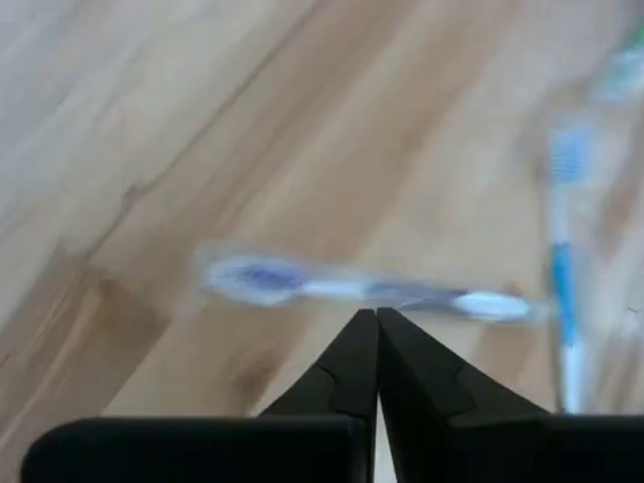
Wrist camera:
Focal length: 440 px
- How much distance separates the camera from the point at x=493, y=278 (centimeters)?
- Its depth is about 22.2 centimeters.
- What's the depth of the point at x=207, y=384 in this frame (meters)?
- Its depth is about 0.146 meters.
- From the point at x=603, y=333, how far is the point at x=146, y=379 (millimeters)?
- They're about 287 millimeters apart.
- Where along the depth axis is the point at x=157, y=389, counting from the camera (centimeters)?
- Around 13.8 centimeters.
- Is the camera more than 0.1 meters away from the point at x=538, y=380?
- Yes
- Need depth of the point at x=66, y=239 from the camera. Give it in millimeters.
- 125 millimeters from the camera.
